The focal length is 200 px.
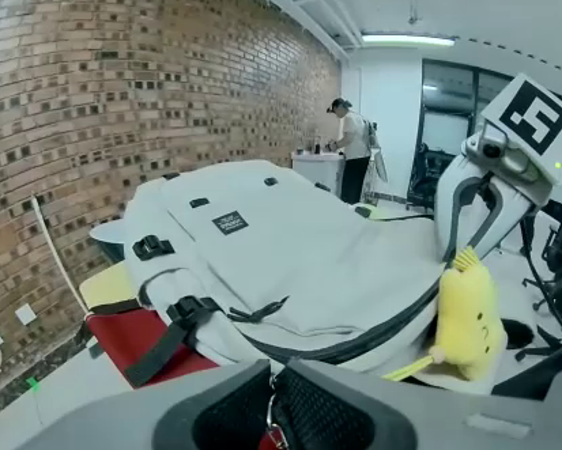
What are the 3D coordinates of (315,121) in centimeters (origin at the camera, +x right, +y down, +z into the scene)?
(47.3, -145.2, 279.0)

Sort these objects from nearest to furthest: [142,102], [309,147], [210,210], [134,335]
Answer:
[134,335] < [210,210] < [142,102] < [309,147]

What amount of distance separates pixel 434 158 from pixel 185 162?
12.038 ft

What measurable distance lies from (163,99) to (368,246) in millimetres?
1405

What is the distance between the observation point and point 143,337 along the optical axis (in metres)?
0.184

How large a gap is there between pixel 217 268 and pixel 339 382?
0.584ft

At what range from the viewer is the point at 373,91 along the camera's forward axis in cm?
311.6

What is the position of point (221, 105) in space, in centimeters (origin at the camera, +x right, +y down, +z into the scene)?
(-43.9, -91.9, 145.7)

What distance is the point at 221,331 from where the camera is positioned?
0.167 m

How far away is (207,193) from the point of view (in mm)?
325

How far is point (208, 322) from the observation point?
173 millimetres

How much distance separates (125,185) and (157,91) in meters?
0.590

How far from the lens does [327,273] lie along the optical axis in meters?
0.229

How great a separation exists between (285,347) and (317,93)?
10.603ft

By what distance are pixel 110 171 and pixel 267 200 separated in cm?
108.6

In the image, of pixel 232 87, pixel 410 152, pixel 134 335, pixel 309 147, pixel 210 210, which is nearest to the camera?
pixel 134 335

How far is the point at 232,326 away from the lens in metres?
0.170

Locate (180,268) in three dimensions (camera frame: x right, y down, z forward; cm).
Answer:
(-11.8, 4.8, 22.1)

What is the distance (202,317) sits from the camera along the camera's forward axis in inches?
6.85

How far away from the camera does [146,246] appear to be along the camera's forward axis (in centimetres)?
22.8

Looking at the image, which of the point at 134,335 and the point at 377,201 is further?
the point at 377,201

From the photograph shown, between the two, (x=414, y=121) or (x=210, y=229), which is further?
(x=414, y=121)

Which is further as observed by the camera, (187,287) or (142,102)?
(142,102)
